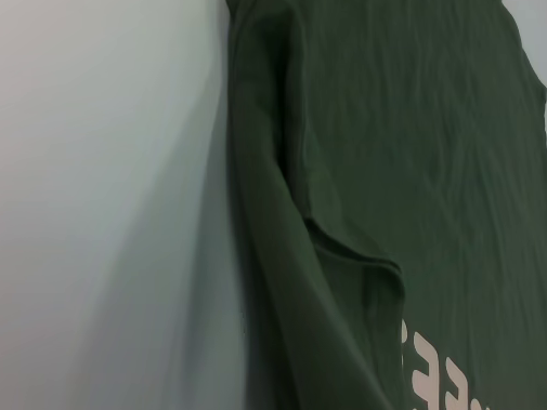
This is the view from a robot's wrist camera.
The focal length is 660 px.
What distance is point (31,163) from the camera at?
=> 16.8 cm.
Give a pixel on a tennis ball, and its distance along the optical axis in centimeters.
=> No tennis ball visible.
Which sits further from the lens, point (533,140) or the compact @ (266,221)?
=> No compact in this image.
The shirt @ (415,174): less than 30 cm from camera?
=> No.
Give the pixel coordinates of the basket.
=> No basket in this image.
